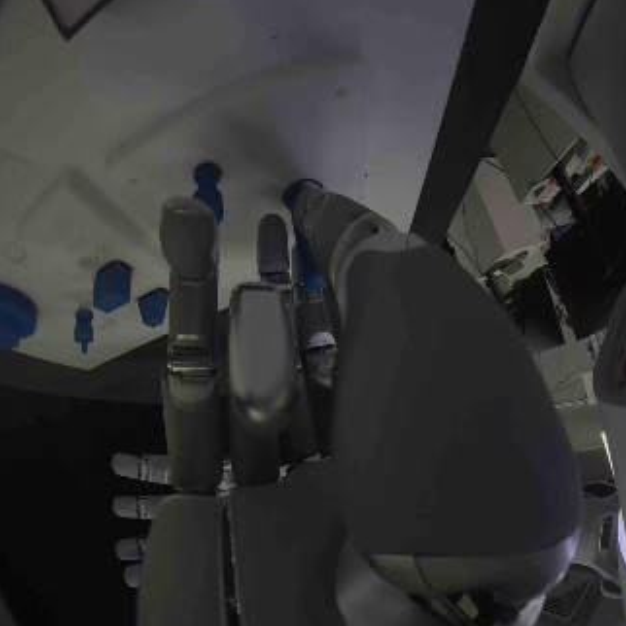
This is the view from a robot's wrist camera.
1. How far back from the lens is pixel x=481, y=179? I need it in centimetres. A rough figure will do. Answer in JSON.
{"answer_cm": 115}
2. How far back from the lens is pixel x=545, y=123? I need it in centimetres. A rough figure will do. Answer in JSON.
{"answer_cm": 57}
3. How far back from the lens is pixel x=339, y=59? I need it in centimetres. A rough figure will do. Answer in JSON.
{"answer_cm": 8}
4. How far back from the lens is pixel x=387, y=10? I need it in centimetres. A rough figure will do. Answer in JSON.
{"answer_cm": 7}
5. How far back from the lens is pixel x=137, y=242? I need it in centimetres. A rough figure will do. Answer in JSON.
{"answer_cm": 13}
